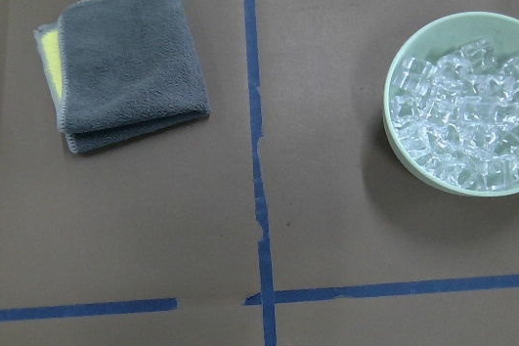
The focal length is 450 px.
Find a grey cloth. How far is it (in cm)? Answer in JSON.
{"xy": [132, 75], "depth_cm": 37.5}
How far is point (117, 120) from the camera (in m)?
0.36
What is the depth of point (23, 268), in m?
0.37
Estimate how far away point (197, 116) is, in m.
0.38
